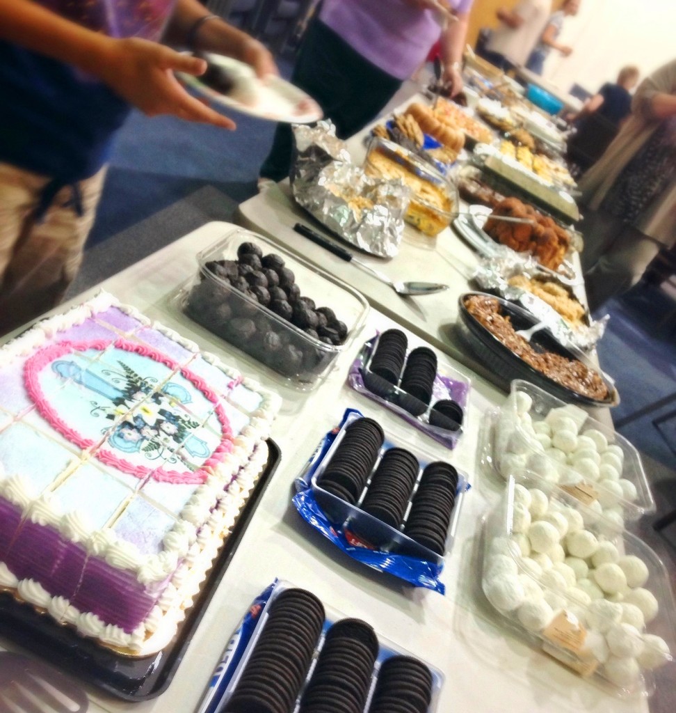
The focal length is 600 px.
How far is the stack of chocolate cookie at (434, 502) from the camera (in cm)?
83.1
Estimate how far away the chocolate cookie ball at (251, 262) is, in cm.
100.9
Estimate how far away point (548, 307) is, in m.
1.54
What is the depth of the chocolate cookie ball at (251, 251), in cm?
103.3
